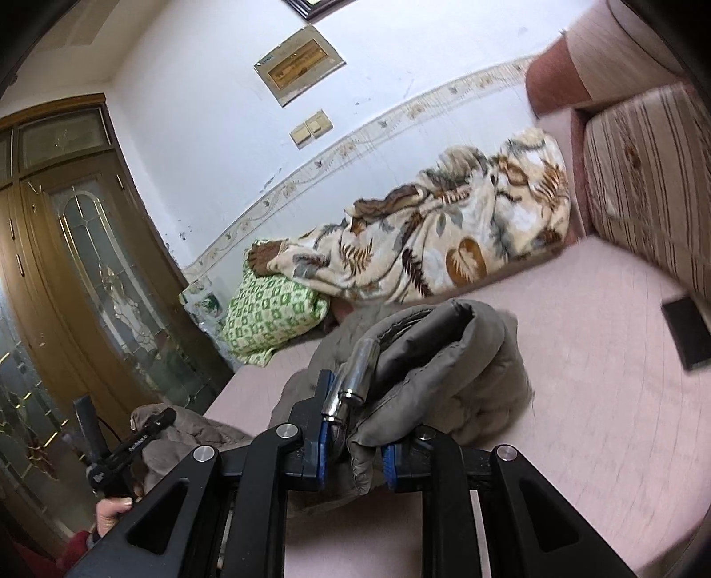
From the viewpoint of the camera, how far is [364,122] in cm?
85.0

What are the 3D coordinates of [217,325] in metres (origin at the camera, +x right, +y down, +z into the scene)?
(-0.683, 0.093, 1.275)

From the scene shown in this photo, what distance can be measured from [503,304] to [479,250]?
157 mm

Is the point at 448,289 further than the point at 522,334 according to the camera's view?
Yes

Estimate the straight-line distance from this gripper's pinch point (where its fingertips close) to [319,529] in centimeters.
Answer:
29.5

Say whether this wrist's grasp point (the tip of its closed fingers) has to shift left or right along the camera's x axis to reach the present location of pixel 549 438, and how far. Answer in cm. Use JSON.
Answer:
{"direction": "right", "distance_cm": 24.4}

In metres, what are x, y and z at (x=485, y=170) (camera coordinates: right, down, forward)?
(0.412, -0.421, 0.692)

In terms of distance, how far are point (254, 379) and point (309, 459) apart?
3.083ft

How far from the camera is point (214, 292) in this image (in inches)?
50.84

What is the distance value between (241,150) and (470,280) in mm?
1091

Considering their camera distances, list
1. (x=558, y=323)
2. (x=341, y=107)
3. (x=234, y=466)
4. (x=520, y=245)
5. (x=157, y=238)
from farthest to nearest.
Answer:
(x=157, y=238), (x=341, y=107), (x=520, y=245), (x=558, y=323), (x=234, y=466)

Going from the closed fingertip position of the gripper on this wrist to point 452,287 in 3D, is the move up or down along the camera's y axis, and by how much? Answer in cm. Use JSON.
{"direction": "up", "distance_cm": 8.7}

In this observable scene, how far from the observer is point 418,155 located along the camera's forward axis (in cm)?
85.5

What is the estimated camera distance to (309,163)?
97.8cm

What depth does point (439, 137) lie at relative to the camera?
80.1cm

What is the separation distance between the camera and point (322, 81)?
796 millimetres

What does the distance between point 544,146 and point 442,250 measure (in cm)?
45.3

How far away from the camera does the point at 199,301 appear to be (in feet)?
4.02

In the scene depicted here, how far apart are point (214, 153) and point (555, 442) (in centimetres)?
152.4

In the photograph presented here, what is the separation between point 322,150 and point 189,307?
966mm

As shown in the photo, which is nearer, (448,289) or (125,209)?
(448,289)

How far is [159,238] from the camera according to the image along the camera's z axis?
1.25 meters

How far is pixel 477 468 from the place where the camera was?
62 mm

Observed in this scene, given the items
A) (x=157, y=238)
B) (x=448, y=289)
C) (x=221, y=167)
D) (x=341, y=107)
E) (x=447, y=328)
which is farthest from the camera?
(x=157, y=238)

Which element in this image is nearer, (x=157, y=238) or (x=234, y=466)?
(x=234, y=466)

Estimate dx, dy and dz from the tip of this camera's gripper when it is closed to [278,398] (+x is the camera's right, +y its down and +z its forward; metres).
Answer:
(-0.204, 0.218, 0.588)

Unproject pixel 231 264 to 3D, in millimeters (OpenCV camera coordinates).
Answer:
(-620, -221, 1314)
